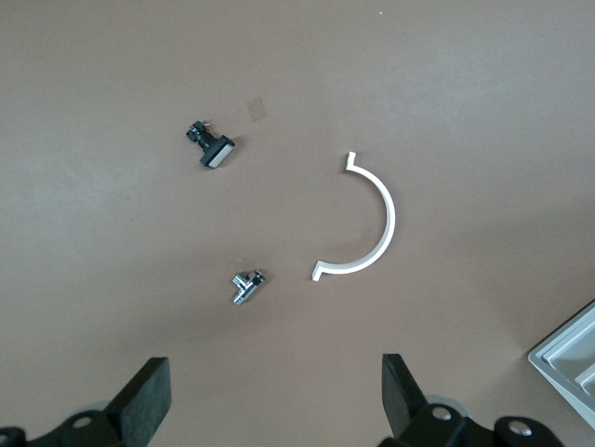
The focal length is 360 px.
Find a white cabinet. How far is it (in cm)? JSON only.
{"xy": [569, 358], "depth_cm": 53.8}
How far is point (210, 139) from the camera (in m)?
0.51
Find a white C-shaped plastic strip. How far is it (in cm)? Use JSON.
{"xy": [390, 220], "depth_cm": 52.7}
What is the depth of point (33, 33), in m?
0.51
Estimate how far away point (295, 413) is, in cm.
59.2
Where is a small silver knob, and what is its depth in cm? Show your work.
Location: (246, 286)
Opposite edges: (235, 275), (253, 293)
Span in pixels = sqrt((253 - 235)^2 + (293 - 275)^2) = 25 px
True span: about 3.8 cm
Distance from the camera = focal length * true span / span in pixels = 360 * 3.8 / 25 = 54.7 cm
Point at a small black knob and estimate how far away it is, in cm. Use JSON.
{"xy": [212, 148], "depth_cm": 50.8}
